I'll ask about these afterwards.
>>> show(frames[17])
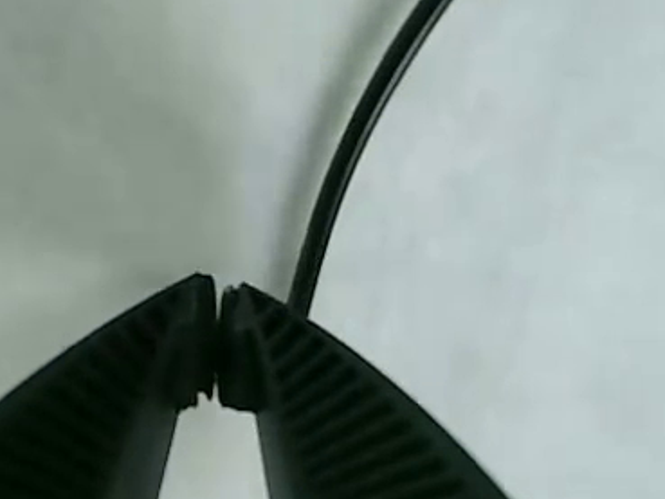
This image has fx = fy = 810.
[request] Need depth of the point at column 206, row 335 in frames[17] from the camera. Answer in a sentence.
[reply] The depth of the point at column 206, row 335 in frames[17] is 4.9 inches.
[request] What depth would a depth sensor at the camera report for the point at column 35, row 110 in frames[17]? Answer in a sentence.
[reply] The camera is separated from the point at column 35, row 110 in frames[17] by 4.7 inches.
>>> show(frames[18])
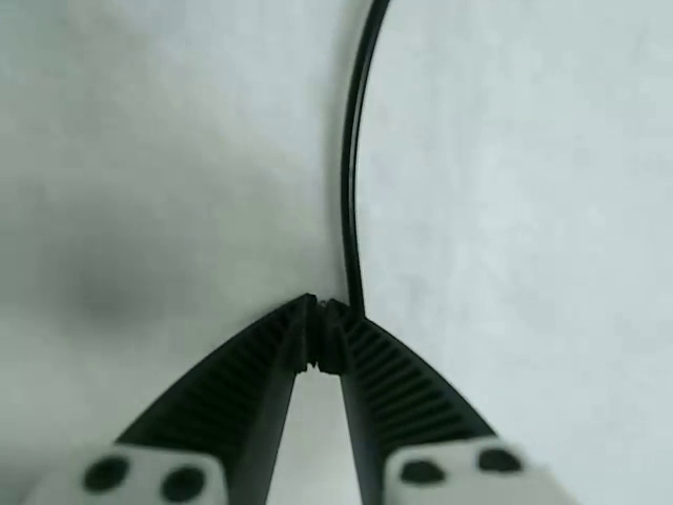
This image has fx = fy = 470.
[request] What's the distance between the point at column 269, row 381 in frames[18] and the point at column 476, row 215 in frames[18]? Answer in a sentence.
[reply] Taking depth into account, the point at column 269, row 381 in frames[18] and the point at column 476, row 215 in frames[18] are 2.7 inches apart.
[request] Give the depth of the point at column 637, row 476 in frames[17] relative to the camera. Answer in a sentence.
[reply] The point at column 637, row 476 in frames[17] appears at a camera distance of 6.7 inches.
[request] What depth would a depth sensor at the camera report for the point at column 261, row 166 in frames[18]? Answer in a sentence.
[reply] The range from the camera to the point at column 261, row 166 in frames[18] is 4.6 inches.
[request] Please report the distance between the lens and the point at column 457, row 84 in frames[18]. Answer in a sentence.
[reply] The point at column 457, row 84 in frames[18] sits 4.4 inches from the camera.
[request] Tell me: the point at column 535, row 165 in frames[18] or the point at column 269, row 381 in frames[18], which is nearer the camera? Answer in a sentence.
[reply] Between the point at column 535, row 165 in frames[18] and the point at column 269, row 381 in frames[18], the one more in the foreground is the point at column 269, row 381 in frames[18].
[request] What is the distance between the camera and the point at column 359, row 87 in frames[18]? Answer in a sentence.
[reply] The point at column 359, row 87 in frames[18] sits 4.3 inches from the camera.
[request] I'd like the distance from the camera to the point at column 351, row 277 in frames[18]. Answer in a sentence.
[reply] The point at column 351, row 277 in frames[18] sits 5.0 inches from the camera.
